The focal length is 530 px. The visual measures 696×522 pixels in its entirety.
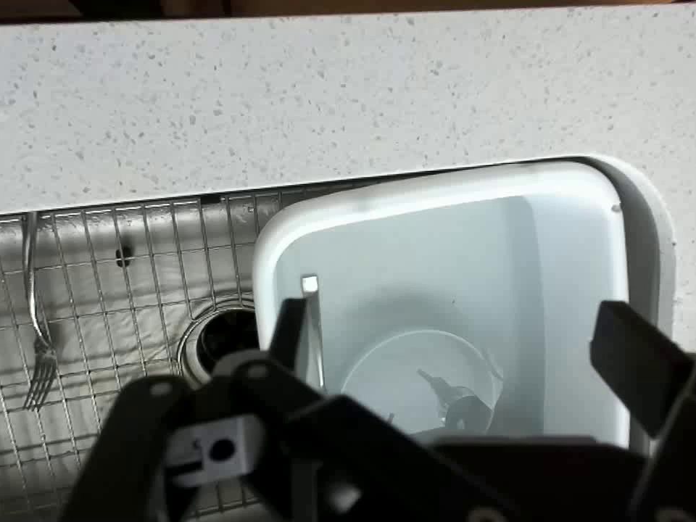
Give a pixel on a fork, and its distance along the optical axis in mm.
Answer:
(32, 290), 526 mm

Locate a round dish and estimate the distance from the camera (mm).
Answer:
(404,362), 568 mm

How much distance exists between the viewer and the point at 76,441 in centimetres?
57.6

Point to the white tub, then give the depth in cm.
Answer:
[441, 199], 37.6 cm

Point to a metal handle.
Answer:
(316, 318)

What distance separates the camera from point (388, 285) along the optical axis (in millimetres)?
551

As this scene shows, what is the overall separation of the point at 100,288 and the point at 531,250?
44.1cm

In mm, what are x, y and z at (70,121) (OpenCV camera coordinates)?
(-172, -86, 331)

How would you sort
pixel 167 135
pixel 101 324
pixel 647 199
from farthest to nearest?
pixel 101 324 → pixel 647 199 → pixel 167 135

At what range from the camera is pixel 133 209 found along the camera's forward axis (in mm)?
537

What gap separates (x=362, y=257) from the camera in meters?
0.537

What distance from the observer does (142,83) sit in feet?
1.106

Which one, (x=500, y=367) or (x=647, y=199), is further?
(x=500, y=367)

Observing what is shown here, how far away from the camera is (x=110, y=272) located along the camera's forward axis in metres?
0.546

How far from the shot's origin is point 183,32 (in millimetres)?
337

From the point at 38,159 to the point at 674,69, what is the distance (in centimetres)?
47.2

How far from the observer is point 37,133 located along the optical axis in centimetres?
32.7

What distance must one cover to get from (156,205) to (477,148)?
32.5 centimetres

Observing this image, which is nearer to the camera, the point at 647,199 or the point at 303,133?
the point at 303,133

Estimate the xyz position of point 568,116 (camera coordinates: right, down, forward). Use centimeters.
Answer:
(17.1, -11.2, 41.2)

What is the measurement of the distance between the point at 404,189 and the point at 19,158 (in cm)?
24.4
